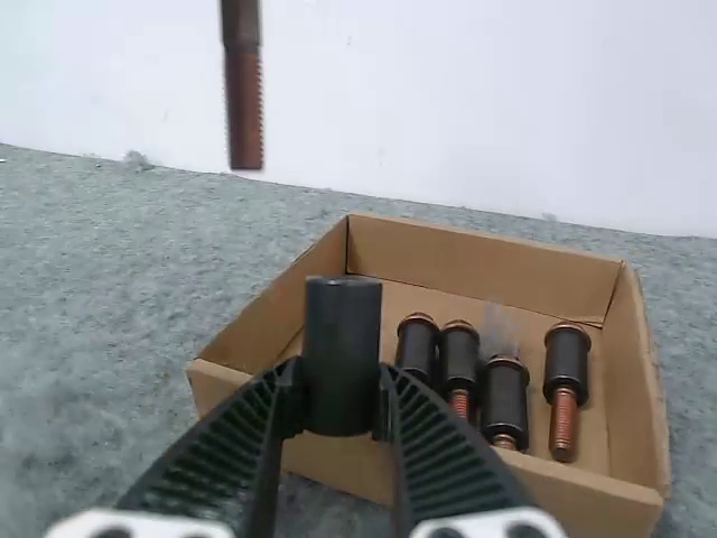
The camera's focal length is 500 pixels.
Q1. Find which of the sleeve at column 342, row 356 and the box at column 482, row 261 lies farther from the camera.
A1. The box

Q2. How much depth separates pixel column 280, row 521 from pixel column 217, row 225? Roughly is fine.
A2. 220 mm

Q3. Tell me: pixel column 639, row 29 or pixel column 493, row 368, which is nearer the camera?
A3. Pixel column 493, row 368

